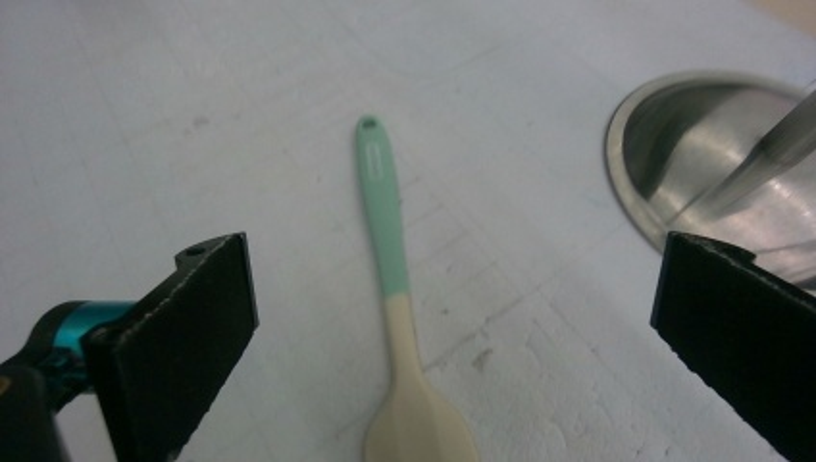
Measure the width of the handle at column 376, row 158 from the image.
1.6 centimetres
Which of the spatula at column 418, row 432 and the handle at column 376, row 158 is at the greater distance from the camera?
the handle
